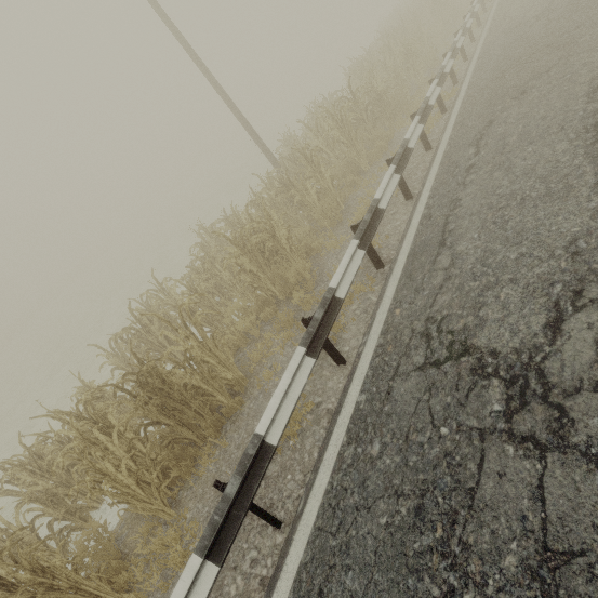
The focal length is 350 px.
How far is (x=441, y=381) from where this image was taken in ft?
11.2

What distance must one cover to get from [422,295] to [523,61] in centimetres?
727

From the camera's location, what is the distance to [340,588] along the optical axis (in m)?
2.65

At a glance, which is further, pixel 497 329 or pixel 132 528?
pixel 132 528

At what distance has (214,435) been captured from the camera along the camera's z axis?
5021 millimetres

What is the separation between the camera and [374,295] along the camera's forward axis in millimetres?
5306

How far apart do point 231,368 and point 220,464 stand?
1.43 metres

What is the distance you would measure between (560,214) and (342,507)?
3.90 metres

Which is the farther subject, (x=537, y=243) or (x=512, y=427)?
(x=537, y=243)

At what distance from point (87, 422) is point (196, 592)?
2.95 metres

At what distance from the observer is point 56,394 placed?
14.5 meters

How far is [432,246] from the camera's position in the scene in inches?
201

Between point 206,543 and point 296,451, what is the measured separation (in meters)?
1.56

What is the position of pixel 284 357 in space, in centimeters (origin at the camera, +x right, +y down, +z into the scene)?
(-24, 94, 558)

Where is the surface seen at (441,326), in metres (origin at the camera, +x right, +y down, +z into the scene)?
(1.57, 0.30, 3.91)

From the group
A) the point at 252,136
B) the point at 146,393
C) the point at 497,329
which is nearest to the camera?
the point at 497,329

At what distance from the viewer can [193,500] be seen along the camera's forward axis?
447 centimetres

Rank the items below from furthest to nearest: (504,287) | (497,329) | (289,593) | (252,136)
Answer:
(252,136), (504,287), (497,329), (289,593)

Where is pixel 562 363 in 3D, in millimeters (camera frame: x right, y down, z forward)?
(2095, 517, 2862)

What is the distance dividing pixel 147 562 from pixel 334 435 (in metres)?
2.87

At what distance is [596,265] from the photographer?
331 cm

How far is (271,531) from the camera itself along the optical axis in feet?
11.5

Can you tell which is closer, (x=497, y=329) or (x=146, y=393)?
(x=497, y=329)
